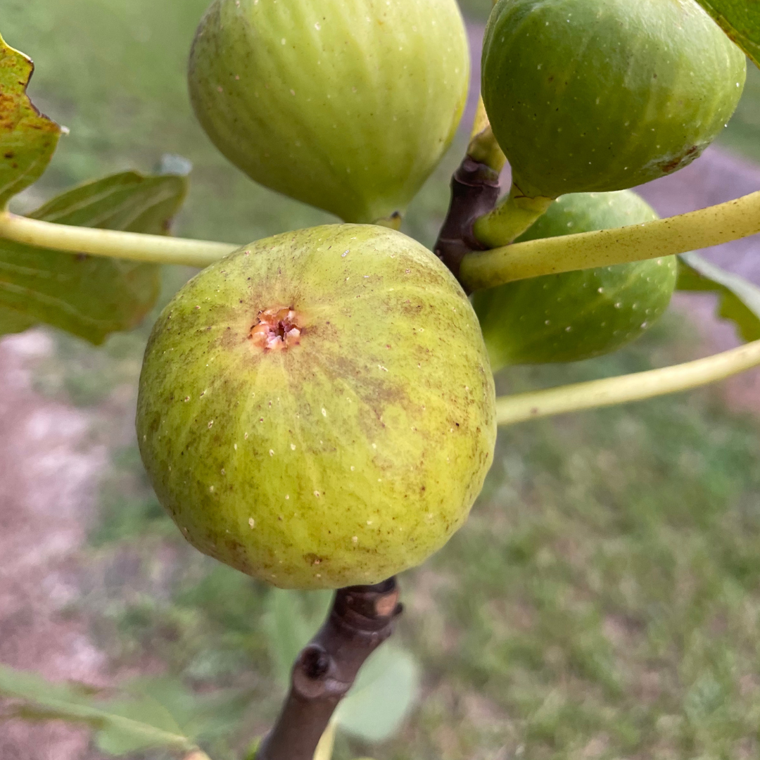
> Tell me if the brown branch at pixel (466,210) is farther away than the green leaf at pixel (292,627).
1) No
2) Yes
1) No
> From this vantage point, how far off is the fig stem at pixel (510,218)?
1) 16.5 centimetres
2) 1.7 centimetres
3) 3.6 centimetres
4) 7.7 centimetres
1) 16.5 centimetres
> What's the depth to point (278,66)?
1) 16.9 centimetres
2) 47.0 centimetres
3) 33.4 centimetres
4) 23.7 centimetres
1) 16.9 centimetres
